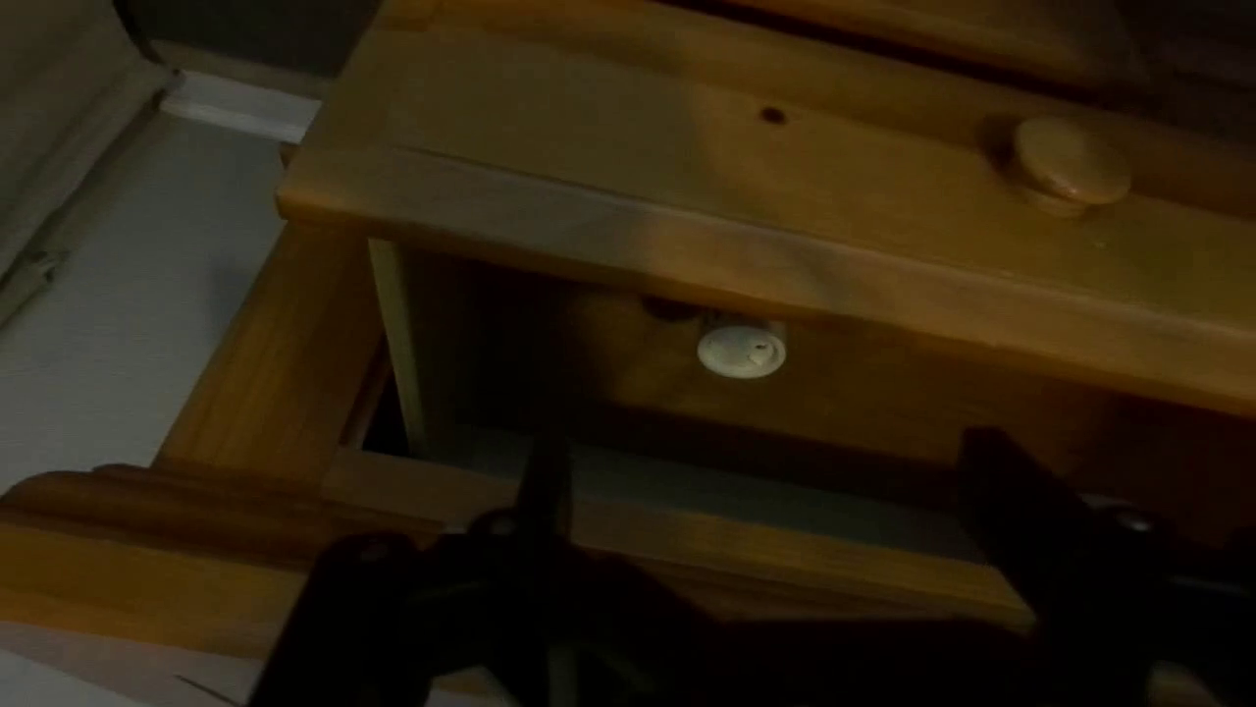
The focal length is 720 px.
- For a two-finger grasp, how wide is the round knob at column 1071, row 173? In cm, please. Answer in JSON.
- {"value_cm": 4.4}
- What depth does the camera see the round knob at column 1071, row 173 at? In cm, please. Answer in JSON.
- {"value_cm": 25.8}
